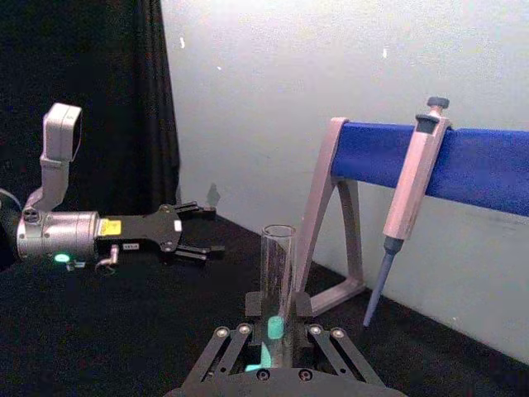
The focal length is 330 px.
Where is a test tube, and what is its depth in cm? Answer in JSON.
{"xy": [278, 237], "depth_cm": 13.7}
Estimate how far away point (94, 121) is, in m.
0.912
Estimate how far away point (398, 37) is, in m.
0.442
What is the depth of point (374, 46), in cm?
47.2
